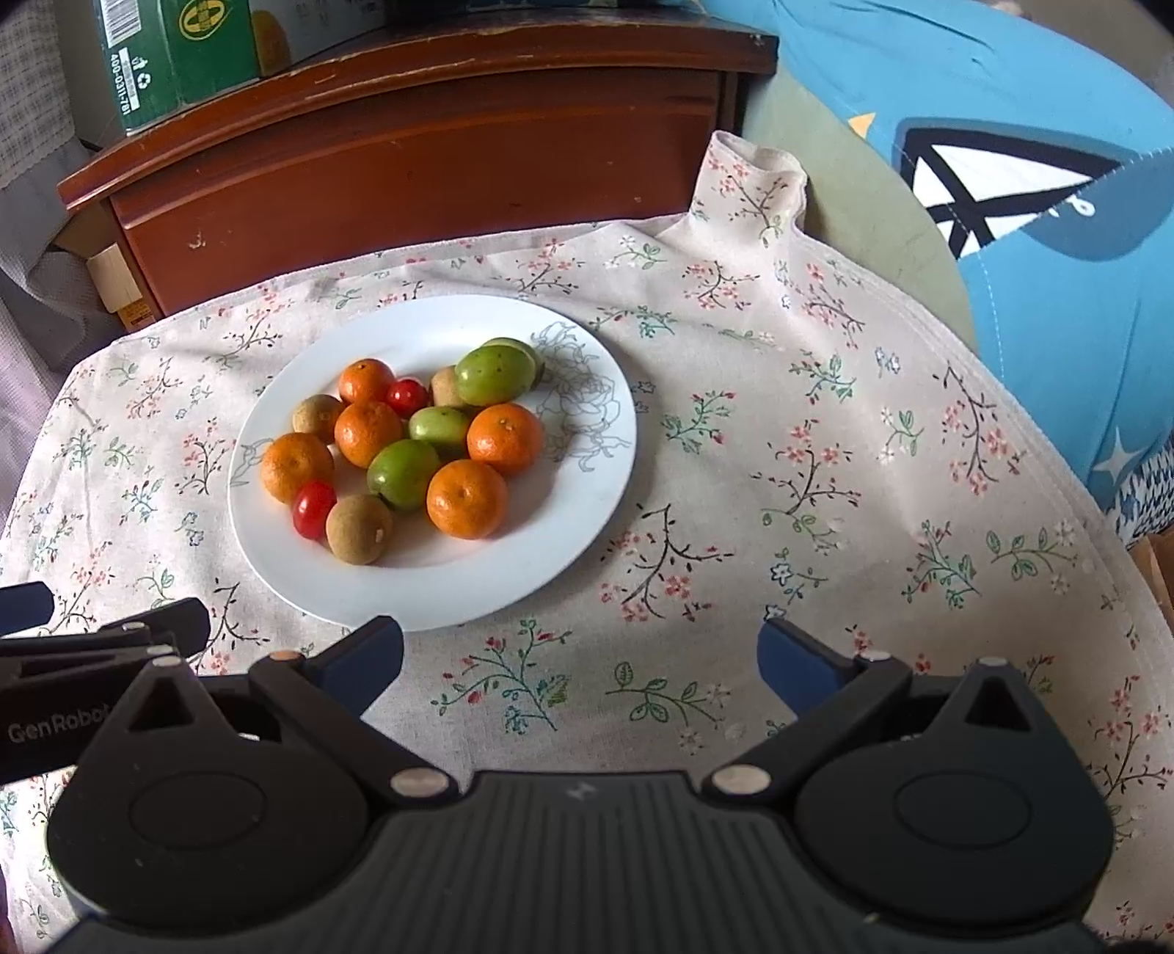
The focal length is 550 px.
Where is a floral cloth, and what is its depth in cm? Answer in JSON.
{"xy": [833, 472], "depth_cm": 25.2}
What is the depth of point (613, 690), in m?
0.191
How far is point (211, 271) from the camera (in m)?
0.306
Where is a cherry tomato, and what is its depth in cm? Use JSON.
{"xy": [315, 498], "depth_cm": 21.4}
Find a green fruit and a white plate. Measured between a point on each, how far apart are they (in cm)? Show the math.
Green fruit: pixel (401, 472), depth ~ 21.9 cm
White plate: pixel (434, 581), depth ~ 21.1 cm
Gap across the image ~ 4.7 cm
Depth gap = 21.9 - 21.1 = 0.8 cm
Total distance = sqrt(gap across the image**2 + depth gap**2) = sqrt(4.7**2 + 0.8**2) = 4.8 cm
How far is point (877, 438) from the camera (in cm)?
25.6
